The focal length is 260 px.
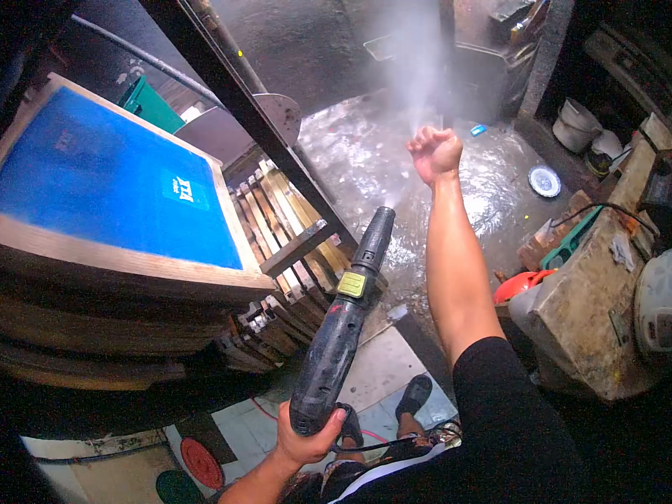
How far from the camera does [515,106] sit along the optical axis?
1102 mm

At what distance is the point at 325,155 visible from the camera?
176.7cm

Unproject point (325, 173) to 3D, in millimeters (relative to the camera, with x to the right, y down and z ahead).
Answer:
(-80, -538, 1729)

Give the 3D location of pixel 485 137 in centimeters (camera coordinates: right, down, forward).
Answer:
(94.9, -75.9, 135.9)

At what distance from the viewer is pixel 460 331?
0.261 m

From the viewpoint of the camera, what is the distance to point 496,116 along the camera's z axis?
4.106 ft

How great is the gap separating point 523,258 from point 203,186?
127.3 centimetres

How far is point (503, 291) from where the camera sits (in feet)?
3.103

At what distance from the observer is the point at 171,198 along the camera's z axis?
0.425 m

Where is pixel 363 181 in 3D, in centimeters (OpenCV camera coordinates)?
(16.6, -44.8, 159.7)

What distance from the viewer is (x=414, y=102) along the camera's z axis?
1546 millimetres

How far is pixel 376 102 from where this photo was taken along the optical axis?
5.718 ft

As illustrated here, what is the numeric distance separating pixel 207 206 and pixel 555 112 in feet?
5.560

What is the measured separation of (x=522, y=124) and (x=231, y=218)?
5.435ft

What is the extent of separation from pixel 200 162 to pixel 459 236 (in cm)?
66.1

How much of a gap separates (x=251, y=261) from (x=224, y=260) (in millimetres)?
85

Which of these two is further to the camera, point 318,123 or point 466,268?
point 318,123

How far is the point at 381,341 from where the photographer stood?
1.277m

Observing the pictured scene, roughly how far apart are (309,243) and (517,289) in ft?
2.734
